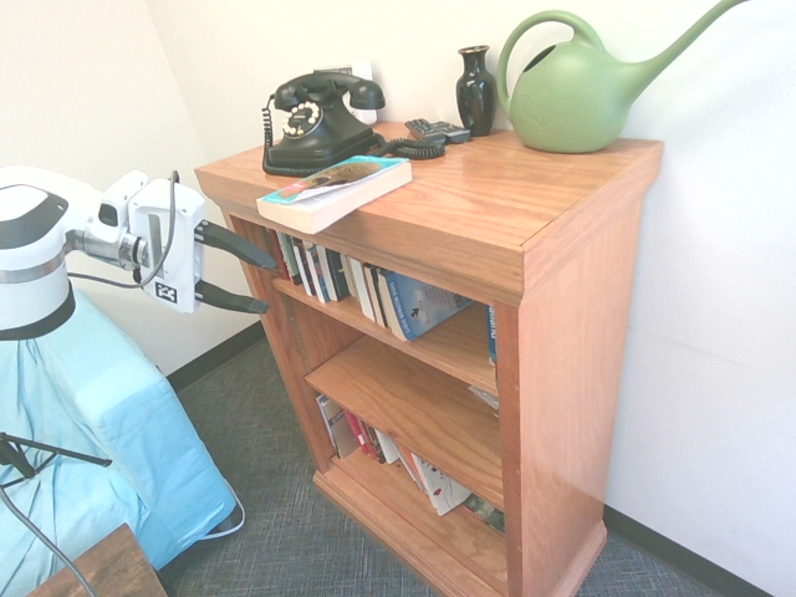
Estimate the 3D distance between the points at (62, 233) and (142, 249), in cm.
8.3
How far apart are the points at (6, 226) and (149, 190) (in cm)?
14.2
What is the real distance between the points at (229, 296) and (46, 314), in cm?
20.9
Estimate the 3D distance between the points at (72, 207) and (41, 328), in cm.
15.3
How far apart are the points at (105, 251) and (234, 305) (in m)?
0.165
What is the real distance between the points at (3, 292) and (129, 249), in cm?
13.5
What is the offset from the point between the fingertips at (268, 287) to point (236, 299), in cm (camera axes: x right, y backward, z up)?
-4.8, -2.3, -1.5
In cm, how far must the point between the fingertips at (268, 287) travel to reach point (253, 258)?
5.6
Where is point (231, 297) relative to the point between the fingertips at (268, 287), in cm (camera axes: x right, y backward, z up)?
-5.5, -2.2, -1.3
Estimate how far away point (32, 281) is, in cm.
55.0
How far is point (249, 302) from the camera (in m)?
0.666
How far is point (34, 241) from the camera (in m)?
0.526
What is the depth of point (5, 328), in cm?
57.3
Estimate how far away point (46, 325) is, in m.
0.596
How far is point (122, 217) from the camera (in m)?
0.569
